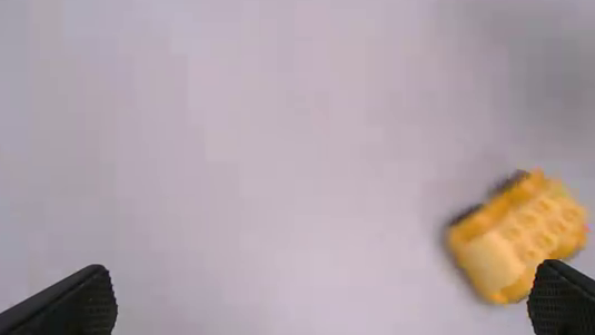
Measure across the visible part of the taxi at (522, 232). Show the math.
Real size ~ 9.3 cm
Edge pixels: (466, 277), (571, 195)
Size in the image = sqrt((571 - 466)**2 + (277 - 195)**2) = 133 px
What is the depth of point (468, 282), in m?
0.293
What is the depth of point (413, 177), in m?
0.317
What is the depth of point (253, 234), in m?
0.273
